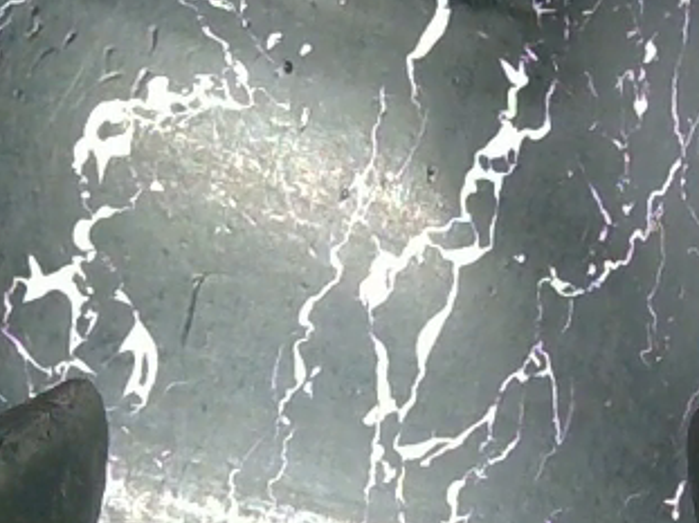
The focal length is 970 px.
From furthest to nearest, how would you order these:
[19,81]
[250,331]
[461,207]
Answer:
1. [461,207]
2. [250,331]
3. [19,81]

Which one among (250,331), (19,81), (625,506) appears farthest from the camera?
(625,506)

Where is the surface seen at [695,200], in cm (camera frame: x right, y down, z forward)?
(14.4, -2.5, 39.5)

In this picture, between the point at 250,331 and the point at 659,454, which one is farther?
the point at 659,454

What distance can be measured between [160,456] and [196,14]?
0.15 metres

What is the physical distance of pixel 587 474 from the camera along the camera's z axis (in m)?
0.38

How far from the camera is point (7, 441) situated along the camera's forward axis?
11.8cm

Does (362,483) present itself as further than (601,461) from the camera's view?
No

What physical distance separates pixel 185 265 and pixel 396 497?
0.376 feet

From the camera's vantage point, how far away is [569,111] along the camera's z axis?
37.6 centimetres

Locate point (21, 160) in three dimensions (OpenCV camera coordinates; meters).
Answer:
(-0.104, -0.032, 0.317)

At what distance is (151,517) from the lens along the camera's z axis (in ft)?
1.08

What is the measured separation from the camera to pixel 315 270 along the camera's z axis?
346 millimetres

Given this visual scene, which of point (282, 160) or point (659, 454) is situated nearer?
point (282, 160)

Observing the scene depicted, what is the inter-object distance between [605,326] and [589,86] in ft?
0.31

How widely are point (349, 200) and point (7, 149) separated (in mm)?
114

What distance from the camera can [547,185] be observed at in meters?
0.37

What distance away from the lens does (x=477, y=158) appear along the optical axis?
0.36m

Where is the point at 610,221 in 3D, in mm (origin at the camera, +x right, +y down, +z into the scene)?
(104, -16, 383)

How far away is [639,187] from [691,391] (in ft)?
0.29

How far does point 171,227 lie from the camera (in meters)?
0.33

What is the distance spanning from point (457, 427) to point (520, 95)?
0.422ft

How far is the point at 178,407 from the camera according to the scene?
0.33 metres
